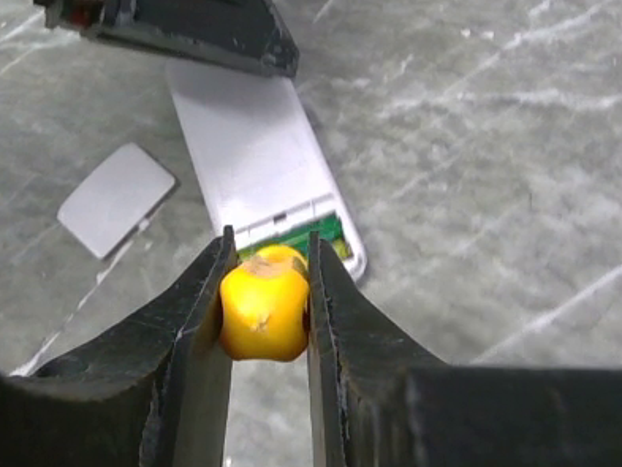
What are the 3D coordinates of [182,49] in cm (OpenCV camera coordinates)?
(-4.7, -6.7, 22.3)

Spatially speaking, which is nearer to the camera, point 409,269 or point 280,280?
point 280,280

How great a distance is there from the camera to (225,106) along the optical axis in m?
0.28

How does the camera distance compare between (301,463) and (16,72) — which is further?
(16,72)

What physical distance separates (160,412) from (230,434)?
17.5 cm

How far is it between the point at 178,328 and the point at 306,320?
2.9cm

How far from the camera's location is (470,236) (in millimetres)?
257

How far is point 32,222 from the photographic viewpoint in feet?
0.95

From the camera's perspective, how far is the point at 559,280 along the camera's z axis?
0.25 metres

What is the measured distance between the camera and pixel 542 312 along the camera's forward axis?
243 millimetres

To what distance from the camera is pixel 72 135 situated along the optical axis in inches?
11.93

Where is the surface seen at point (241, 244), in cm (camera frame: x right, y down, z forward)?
(-2.8, 0.4, 25.3)

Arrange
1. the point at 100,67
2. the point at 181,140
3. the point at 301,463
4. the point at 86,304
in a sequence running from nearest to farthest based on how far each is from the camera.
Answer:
the point at 301,463
the point at 86,304
the point at 181,140
the point at 100,67

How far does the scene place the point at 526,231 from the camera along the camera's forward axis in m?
0.25

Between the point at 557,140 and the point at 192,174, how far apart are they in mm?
162

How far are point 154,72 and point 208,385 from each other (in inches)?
9.13

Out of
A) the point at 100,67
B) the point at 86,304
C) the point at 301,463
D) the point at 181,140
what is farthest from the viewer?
the point at 100,67

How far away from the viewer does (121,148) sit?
29.0 cm

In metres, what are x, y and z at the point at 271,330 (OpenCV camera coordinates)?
(-0.007, 0.017, 0.112)

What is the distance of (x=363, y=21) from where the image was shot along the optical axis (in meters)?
0.30

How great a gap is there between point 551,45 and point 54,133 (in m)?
0.24

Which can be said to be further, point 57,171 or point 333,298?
point 57,171

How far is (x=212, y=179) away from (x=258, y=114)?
0.118 feet
